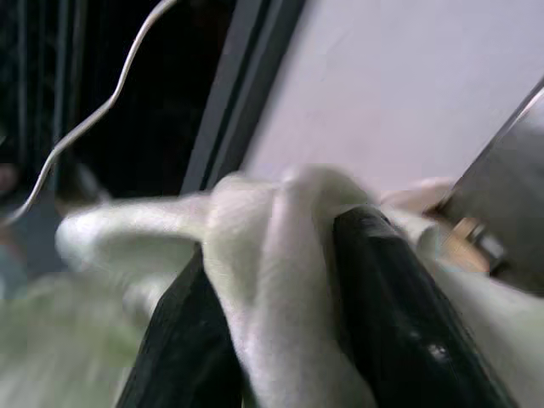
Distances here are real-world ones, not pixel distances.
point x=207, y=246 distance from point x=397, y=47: 44.5cm
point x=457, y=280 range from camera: 8.5cm
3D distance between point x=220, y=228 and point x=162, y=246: 2.3cm
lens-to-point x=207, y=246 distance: 6.3cm
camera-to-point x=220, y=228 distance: 6.5cm
